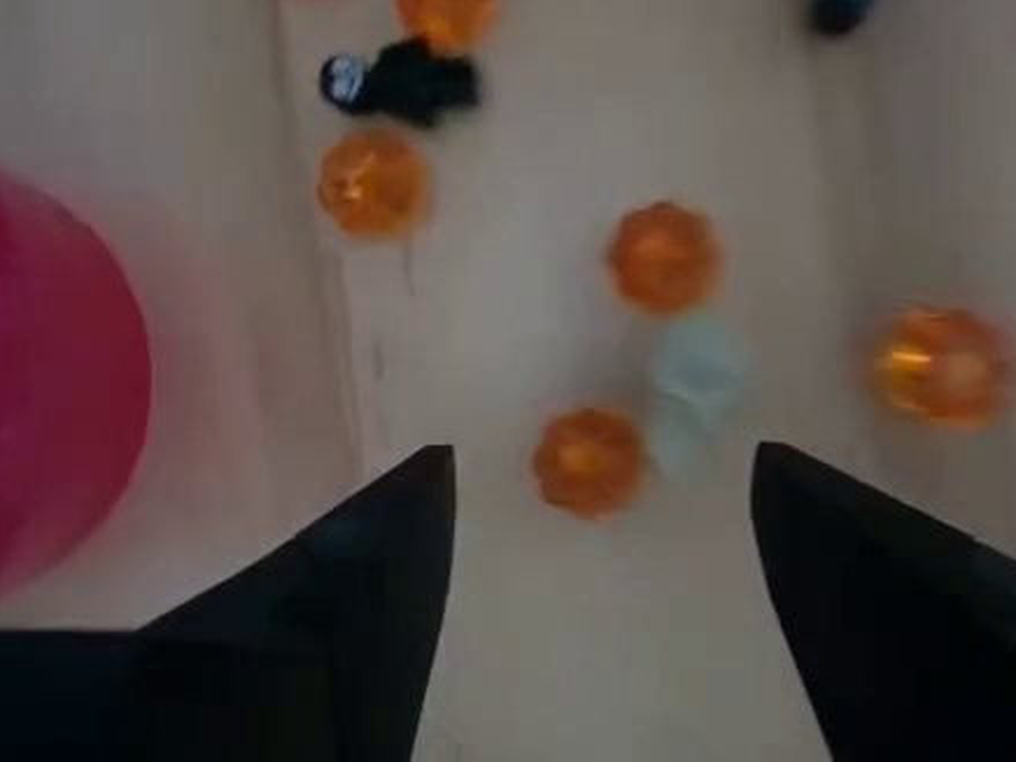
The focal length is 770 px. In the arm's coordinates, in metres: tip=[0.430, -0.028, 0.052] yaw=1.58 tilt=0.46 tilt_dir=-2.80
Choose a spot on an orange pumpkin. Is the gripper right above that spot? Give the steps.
Orange pumpkin: at (588, 457)
Where the gripper would land: (619, 452)
Error right in the picture ≈ -0.006 m
Error up in the picture ≈ -0.001 m
Picture right, in the arm's axes = (cos(yaw), sin(yaw)) = (cos(1.58), sin(1.58)) = (-0.009, 1.000)
Picture up, in the arm's axes = (-sin(yaw), cos(yaw)) = (-1.000, -0.009)
Move = error right × picture right + error up × picture up = -0.006 × (-0.009, 1.000) + (-0.001) × (-1.000, -0.009) = (0.001, -0.006) m
New position = tip + move = (0.430, -0.028) + (0.001, -0.006) = (0.431, -0.034) m
Distance to move = √(0.001² + (-0.006)²) = 0.006 m
Lined up (within 0.02 m)? 0.006 < 0.02, so yes
